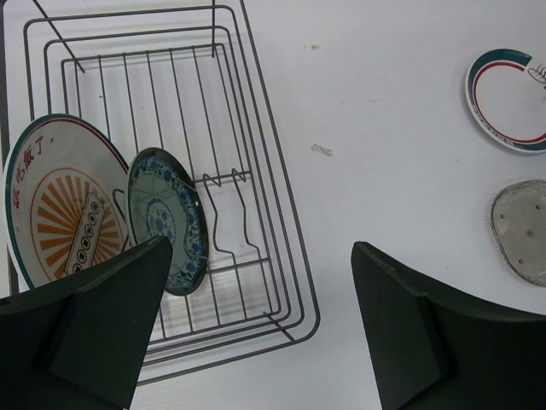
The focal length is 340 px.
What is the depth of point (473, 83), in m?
0.516
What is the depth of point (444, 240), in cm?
45.0
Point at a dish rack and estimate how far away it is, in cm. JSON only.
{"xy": [169, 79], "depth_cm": 45.7}
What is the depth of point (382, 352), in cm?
10.7
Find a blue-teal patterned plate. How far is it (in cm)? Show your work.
Position in the image: (162, 198)
Endpoints: (149, 149), (182, 294)
Size in the image = √((182 - 149)² + (294 - 149)²) = 149 px
Actual size ≈ 14.6 cm
Depth = focal length × actual size / size in the image = 340 × 14.6 / 149 = 33.3 cm
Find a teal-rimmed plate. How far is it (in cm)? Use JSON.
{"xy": [505, 87], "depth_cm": 52.7}
